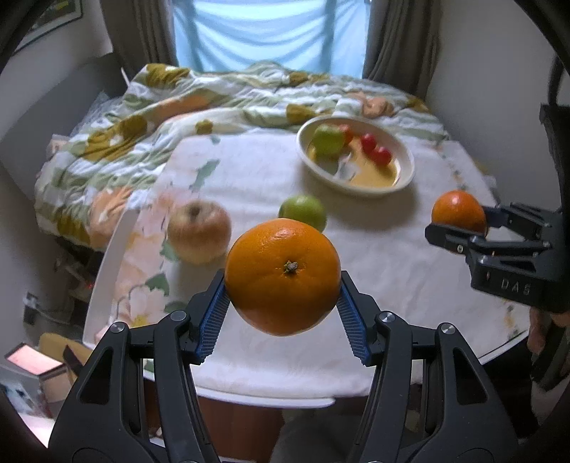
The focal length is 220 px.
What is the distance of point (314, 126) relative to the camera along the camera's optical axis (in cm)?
36.2

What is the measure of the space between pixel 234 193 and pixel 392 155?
0.279 meters

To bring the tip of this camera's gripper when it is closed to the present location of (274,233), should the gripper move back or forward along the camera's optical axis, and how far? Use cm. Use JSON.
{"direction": "back", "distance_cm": 3.5}

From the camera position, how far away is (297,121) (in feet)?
2.356

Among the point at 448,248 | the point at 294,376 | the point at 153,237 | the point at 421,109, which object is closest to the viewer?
the point at 448,248

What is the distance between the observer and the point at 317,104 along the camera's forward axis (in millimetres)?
831

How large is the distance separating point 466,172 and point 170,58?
1.623 m

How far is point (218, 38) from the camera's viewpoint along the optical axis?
3.483ft

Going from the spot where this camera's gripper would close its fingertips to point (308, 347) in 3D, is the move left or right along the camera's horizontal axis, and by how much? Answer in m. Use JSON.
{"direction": "right", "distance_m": 0.025}

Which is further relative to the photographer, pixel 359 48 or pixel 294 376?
pixel 359 48

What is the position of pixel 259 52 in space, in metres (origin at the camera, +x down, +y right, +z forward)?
(-1.116, -0.164, 1.168)

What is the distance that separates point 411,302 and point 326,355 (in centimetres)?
11.6

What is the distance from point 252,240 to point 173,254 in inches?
7.93

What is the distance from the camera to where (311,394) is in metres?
0.157

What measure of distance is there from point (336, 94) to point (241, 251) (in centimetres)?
99.8

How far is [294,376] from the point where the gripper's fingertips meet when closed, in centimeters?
12.6

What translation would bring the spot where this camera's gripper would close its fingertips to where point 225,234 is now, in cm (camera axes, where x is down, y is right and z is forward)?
(-1.8, -6.0, 8.9)

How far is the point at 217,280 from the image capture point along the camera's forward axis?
0.098 metres

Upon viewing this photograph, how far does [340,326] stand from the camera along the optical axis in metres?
0.202

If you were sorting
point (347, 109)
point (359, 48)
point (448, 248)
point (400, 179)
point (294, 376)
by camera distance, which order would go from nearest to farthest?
point (448, 248), point (294, 376), point (400, 179), point (347, 109), point (359, 48)

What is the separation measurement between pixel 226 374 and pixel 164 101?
3.155 feet

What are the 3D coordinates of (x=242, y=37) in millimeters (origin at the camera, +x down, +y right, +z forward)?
(-1195, -272, 1075)

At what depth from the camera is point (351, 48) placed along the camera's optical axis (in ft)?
3.673

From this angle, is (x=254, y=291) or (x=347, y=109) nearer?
(x=254, y=291)

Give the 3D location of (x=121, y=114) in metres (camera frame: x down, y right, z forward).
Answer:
(-0.484, -0.755, 0.729)

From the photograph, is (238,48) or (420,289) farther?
(238,48)

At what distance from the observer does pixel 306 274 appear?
8.6 centimetres
